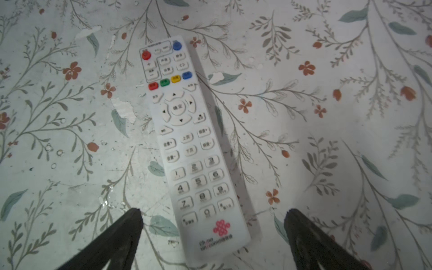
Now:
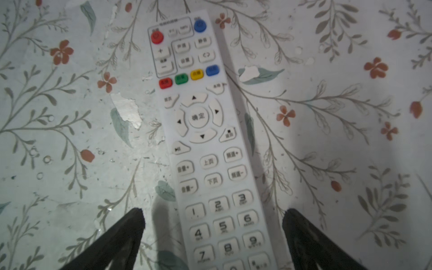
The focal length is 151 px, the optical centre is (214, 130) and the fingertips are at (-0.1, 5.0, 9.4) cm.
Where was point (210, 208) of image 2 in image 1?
[188, 170]
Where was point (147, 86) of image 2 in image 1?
[139, 91]
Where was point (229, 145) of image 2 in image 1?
[201, 125]
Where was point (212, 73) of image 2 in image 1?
[186, 77]
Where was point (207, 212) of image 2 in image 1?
[186, 173]
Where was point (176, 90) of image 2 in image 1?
[161, 90]
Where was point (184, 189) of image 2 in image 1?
[169, 158]
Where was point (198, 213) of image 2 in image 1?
[180, 174]
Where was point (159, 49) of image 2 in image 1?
[147, 63]
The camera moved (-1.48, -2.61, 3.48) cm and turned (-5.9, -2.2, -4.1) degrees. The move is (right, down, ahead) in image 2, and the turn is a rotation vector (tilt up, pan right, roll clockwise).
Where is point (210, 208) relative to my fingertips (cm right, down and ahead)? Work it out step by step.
Match in image 1: (188, 170)
Lens distortion: small
Without the rotation = (188, 170) rotated by (5.9, 2.2, 4.1) degrees = (192, 152)
Shift in y = 152 − 208 = -56 px
Pixels from centre = 152 − 130 = 22 px
Depth = (focal length × move down − pixels from centre × move ahead) / shift = (151 × (-2.61) − 22 × 3.48) / (-56) = (-394.11 − 76.56) / (-56) = -470.67 / (-56) = 8.4 cm
Right of the camera ≈ -0.2 cm
Down from the camera ≈ 4.0 cm
Offset = (right, down, depth) − fingertips = (-0.2, 4.0, 8.4) − (-0.1, 5.0, 9.4) = (-0.1, -1.0, -1.0) cm
Is that point where the fingertips would close? maybe
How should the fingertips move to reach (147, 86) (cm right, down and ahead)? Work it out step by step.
Match in image 1: (139, 91)
Lens distortion: small
Without the rotation = (139, 91) rotated by (5.9, 2.2, 4.1) degrees = (147, 70)
Shift in y = 70 − 86 = -16 px
Pixels from centre = 70 − 130 = -60 px
Depth = (focal length × move down − pixels from centre × move ahead) / shift = (151 × (-2.61) − (-60) × 3.48) / (-16) = (-394.11 − (-208.8)) / (-16) = -185.31 / (-16) = 11.6 cm
Right of the camera ≈ -5.2 cm
Down from the camera ≈ -3.2 cm
Offset = (right, down, depth) − fingertips = (-5.2, -3.2, 11.6) − (-0.1, 5.0, 9.4) = (-5.1, -8.2, 2.2) cm
Is that point where the fingertips would close? no
